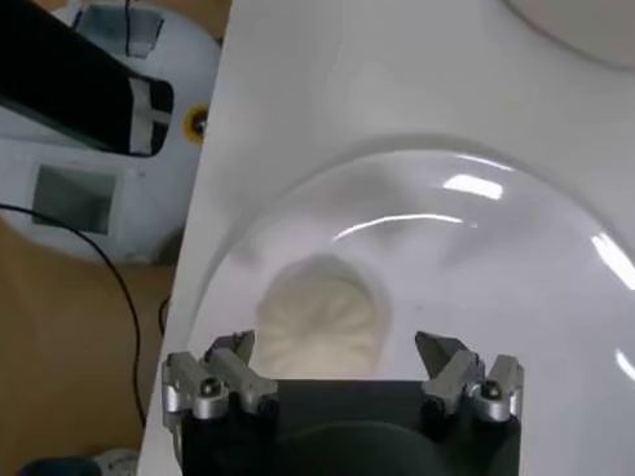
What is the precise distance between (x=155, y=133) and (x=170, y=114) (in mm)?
49

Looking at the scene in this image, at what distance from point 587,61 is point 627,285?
0.579ft

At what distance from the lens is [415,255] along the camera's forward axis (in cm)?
29.9

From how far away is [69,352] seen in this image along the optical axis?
41.09 inches

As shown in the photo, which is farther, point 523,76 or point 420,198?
point 523,76

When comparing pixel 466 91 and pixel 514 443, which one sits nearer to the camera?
pixel 514 443

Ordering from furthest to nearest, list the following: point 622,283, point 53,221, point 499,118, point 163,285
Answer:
point 163,285 → point 53,221 → point 499,118 → point 622,283

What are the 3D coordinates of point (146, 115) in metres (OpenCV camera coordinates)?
(-0.343, -0.245, 0.846)

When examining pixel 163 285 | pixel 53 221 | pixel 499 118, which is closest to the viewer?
pixel 499 118

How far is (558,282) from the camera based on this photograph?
0.953 feet

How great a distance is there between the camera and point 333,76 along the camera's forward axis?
331 millimetres

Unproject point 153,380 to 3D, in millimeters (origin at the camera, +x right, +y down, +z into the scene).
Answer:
(-398, 346, 1019)

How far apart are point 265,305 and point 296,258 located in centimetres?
4.0

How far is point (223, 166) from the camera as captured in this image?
12.67 inches

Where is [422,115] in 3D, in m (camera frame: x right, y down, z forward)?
(0.080, -0.094, 0.325)

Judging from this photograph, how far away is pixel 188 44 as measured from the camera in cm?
90.1

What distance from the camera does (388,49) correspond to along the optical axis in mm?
334

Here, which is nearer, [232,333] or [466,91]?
[232,333]

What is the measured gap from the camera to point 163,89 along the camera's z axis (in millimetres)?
868

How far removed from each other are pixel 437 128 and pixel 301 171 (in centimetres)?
10.9

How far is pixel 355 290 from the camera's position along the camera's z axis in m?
0.28

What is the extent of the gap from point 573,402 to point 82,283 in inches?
43.30

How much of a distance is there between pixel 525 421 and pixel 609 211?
6.43 inches
